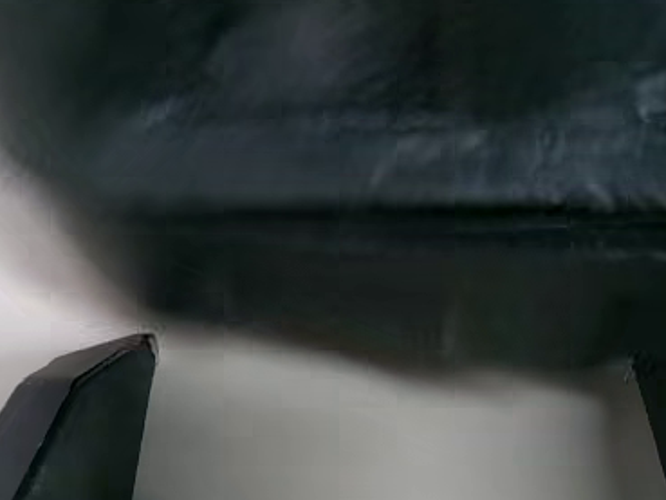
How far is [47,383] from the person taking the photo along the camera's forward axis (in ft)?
0.247

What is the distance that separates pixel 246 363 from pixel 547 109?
0.058 metres

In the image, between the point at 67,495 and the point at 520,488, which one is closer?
the point at 67,495

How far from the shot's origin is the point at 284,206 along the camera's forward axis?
70 mm

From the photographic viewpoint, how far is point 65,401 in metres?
0.072

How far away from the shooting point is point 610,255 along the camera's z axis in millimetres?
61

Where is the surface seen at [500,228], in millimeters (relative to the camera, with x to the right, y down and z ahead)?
(14, -2, 61)

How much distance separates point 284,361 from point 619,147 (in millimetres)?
58

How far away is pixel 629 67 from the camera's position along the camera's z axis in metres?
0.059

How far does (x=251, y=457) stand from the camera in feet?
0.307

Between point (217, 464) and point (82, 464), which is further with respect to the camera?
point (217, 464)

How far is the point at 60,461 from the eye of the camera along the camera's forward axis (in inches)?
2.64

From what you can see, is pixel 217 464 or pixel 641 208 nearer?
pixel 641 208

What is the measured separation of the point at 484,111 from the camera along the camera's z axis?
6.2 cm

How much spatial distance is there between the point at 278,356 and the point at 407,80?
0.168ft

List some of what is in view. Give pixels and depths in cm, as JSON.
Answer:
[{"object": "case wall", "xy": [448, 105], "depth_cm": 6.2}]

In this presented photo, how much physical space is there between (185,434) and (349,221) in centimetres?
4.6

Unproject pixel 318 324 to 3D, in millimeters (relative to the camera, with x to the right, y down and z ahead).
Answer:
(-2, 9, 87)
